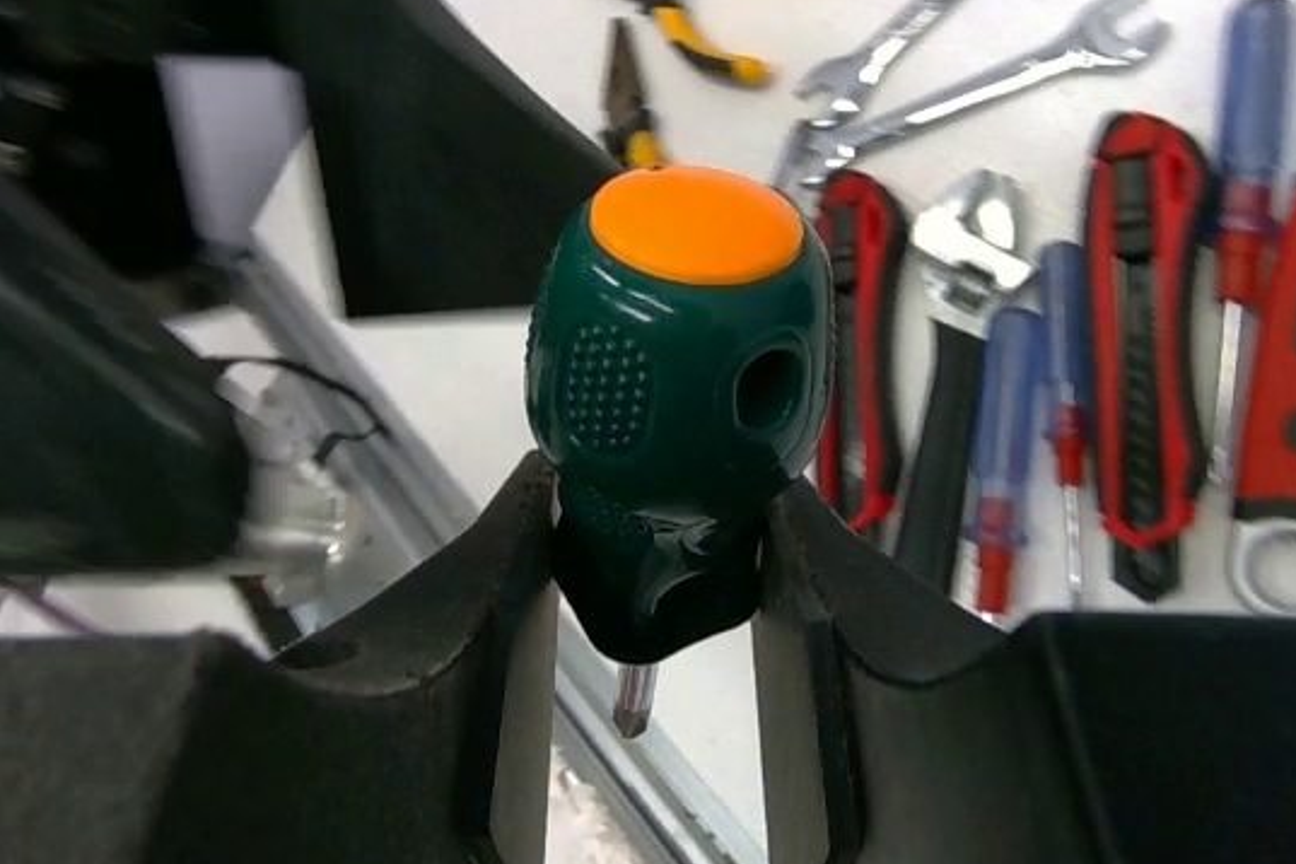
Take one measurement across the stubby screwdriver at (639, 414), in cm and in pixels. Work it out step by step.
Real size ≈ 3.2 cm
Opposite edges: (527, 406), (818, 428)
Size in the image = √((818 − 527)² + (428 − 406)²) = 292 px
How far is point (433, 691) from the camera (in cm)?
6.3
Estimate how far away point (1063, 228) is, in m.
0.337
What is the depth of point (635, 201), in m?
0.101
